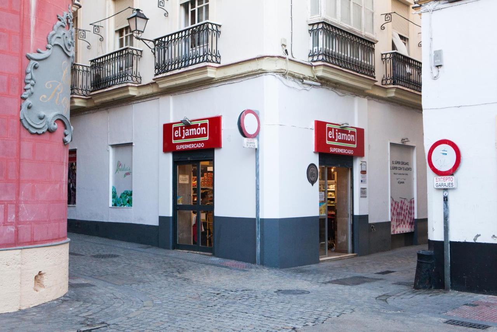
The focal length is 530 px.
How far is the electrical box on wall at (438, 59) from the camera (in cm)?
925.0
